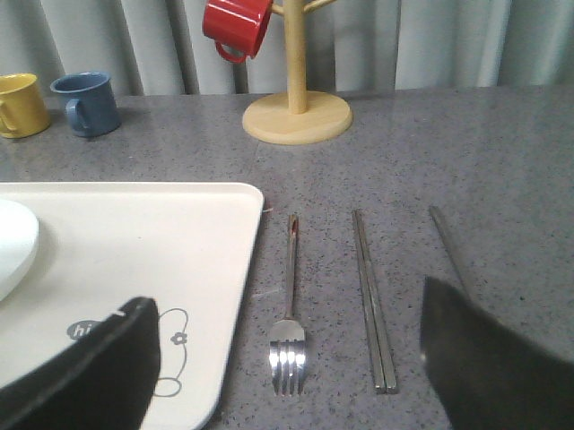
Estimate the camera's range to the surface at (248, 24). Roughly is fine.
approximately 0.51 meters

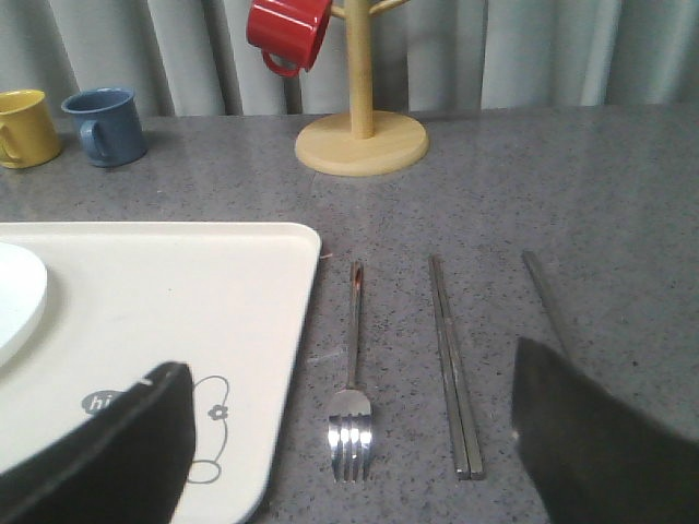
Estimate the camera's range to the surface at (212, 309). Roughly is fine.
approximately 0.39 meters

